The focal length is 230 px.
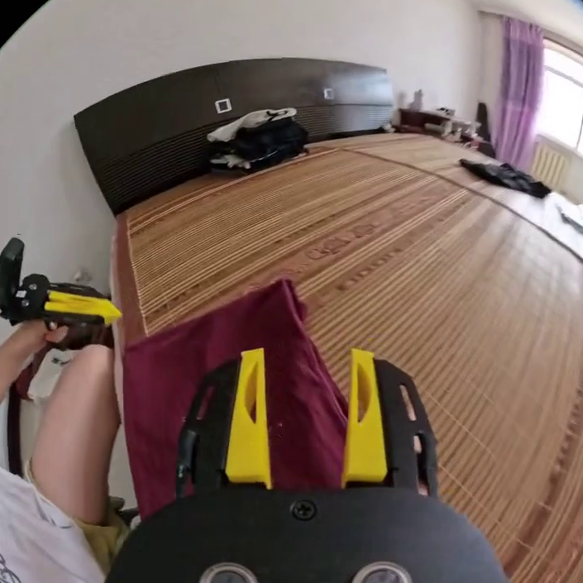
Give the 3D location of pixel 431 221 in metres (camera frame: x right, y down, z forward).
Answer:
(0.358, -0.193, 0.529)

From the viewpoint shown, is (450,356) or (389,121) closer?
(450,356)

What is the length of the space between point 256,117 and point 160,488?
1.143 meters

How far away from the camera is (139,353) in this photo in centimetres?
35.5

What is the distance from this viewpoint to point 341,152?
1.032 meters

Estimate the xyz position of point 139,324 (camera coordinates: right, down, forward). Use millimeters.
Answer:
(-311, 58, 415)

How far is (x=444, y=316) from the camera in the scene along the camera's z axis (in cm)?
33.0

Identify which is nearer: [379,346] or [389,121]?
[379,346]

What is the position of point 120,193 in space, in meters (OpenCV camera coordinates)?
(-0.892, -0.539, 0.986)

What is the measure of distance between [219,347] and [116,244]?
701 mm

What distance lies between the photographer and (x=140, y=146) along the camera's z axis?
93.0 centimetres

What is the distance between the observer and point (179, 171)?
110.8 centimetres

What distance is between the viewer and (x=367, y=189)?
68.4 cm

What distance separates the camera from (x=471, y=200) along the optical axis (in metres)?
0.615

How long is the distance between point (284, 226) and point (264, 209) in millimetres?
132

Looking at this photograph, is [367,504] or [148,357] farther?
[148,357]

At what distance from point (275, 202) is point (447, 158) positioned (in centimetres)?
103.7

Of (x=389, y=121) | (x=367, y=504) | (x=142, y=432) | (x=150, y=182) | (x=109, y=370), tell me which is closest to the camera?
(x=367, y=504)

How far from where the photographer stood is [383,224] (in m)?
0.533

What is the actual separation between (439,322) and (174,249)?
63.5cm

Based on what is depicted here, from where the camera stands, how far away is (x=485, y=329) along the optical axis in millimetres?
298

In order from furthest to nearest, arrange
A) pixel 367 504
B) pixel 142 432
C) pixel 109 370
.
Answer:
pixel 109 370 → pixel 142 432 → pixel 367 504

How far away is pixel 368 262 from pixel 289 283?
0.164 m
